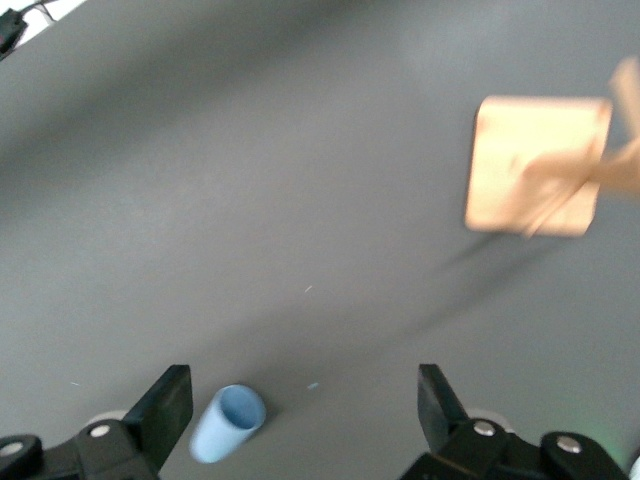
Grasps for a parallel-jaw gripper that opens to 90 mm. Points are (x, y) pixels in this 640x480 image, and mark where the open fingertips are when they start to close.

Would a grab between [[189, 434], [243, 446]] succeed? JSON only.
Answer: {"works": true}

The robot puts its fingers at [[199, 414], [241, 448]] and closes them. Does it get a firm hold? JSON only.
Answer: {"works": true}

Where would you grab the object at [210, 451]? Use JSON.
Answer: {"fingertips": [[202, 414], [246, 442]]}

